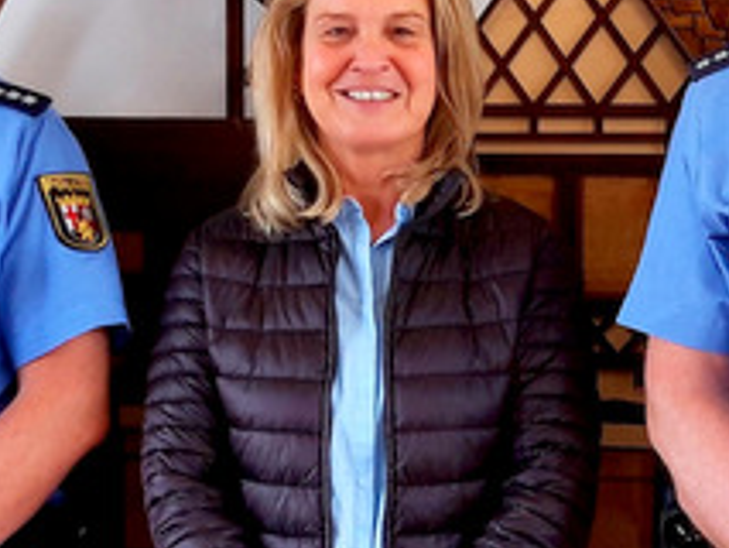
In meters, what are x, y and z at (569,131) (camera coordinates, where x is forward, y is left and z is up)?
(2.18, -0.25, 0.18)

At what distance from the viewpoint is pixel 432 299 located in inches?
69.3

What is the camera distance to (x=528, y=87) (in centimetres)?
219

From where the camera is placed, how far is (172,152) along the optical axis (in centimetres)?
222

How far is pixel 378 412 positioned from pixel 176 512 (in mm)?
222

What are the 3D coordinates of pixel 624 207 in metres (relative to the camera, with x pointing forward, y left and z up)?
(2.17, -0.32, 0.08)

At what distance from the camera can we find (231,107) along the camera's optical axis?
7.65ft

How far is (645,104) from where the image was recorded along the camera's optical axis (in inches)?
84.9

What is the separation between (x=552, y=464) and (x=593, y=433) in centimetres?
7

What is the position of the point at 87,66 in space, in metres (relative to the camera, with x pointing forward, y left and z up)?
(2.48, 0.40, 0.30)

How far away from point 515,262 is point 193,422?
0.36 metres

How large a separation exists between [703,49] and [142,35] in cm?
78

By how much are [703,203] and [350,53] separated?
1.26 ft

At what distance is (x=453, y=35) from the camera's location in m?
1.83

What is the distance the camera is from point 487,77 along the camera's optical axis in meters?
2.19

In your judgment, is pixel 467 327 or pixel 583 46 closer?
pixel 467 327

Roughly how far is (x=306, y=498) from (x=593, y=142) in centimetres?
68

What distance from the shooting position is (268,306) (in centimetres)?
177

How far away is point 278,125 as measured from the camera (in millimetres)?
1842

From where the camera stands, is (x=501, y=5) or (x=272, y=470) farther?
(x=501, y=5)
